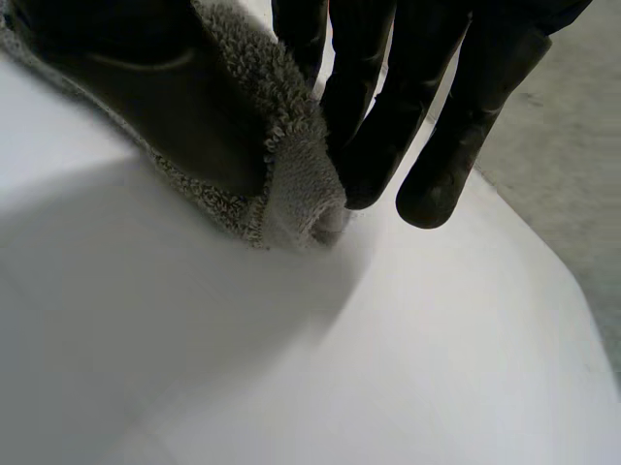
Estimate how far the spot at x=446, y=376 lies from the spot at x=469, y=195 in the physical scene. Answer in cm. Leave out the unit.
29.4
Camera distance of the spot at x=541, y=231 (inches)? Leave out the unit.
21.1
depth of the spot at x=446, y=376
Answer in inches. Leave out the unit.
7.4
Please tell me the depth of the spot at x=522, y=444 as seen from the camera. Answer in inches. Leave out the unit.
7.8
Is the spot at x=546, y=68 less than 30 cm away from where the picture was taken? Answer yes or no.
No.
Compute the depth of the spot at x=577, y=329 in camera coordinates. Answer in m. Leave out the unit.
0.379
